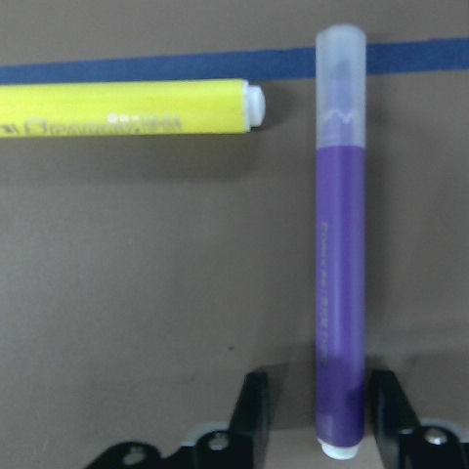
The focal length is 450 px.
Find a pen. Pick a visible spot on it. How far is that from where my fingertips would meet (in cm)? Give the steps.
Where the fingertips would meet: at (318, 398), depth ≈ 16.0 cm
Pen: at (341, 44), depth ≈ 13.7 cm
Ahead = object depth - fingertip depth = 13.7 - 16.0 = -2.3 cm
Right of the fingertips ≈ 0.5 cm
Down from the fingertips ≈ -11.6 cm
Total distance = √(ahead² + right² + down²) = √((-2.3)² + 0.5² + (-11.6)²) = 11.8 cm
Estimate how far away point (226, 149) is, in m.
0.151
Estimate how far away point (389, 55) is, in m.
0.151
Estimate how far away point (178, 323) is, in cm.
15.2
